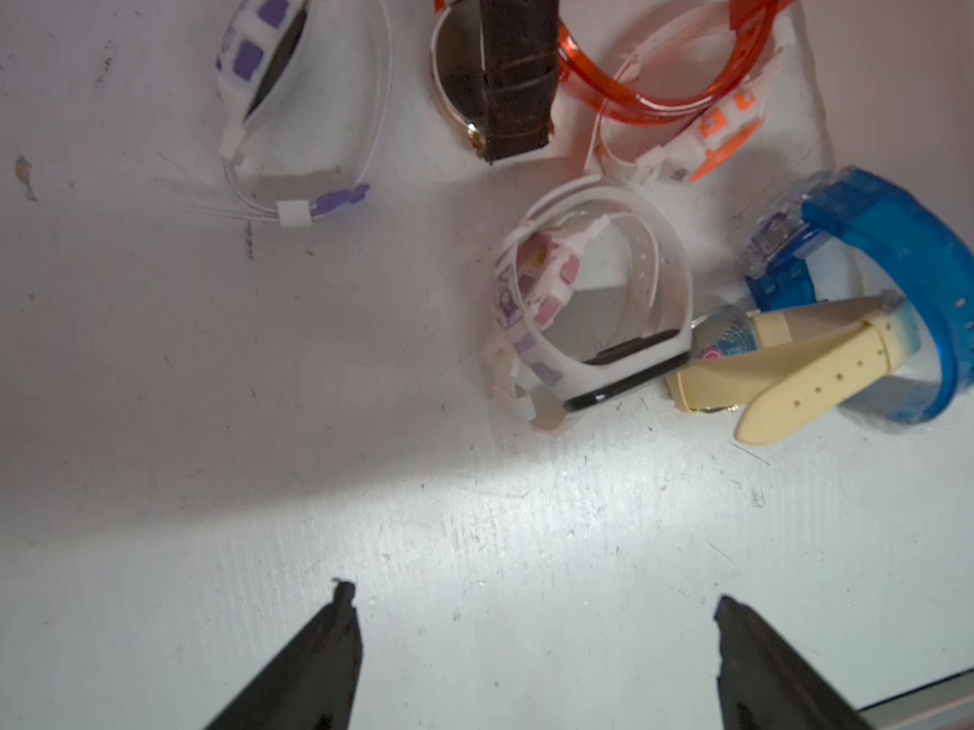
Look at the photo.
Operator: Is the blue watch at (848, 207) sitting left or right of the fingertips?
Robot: right
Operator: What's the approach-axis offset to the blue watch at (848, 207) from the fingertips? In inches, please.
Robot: approximately 3.0in
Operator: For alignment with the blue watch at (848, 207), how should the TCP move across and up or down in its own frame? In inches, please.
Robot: right by 3.5in, up by 2.5in
